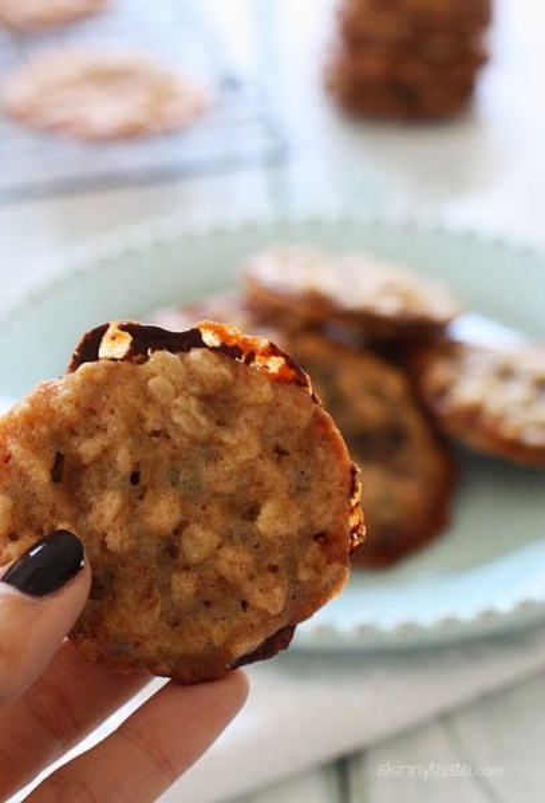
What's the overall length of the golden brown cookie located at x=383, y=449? 6.3 cm
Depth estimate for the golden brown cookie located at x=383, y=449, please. 40.5 cm
